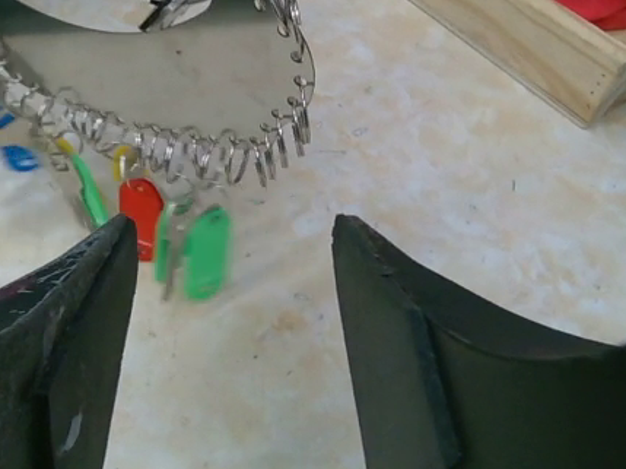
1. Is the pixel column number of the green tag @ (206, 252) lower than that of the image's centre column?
yes
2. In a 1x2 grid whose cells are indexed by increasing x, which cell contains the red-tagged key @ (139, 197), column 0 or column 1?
column 0
